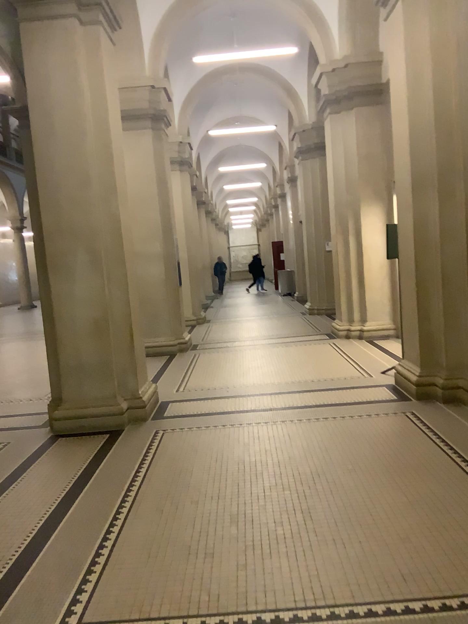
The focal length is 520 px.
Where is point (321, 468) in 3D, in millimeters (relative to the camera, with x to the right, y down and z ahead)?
(636, 1167, 3695)

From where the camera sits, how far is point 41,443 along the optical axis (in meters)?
4.66

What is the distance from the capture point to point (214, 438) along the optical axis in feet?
14.7

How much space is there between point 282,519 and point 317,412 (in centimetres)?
202

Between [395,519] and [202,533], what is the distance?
1.10 m

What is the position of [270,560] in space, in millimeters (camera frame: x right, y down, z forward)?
(191, 1299, 2621)

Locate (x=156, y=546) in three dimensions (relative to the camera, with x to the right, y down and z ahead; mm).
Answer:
(-424, 1327, 2842)

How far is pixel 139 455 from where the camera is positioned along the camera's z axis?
4234mm

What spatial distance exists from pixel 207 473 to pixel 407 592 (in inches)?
69.5

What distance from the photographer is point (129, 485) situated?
3.68 metres

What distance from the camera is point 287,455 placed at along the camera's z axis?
3973 millimetres

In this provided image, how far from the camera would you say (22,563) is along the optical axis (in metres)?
2.77

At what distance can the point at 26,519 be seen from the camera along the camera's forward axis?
3.28 m

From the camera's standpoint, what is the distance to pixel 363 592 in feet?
7.66

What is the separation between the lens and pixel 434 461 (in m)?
3.66
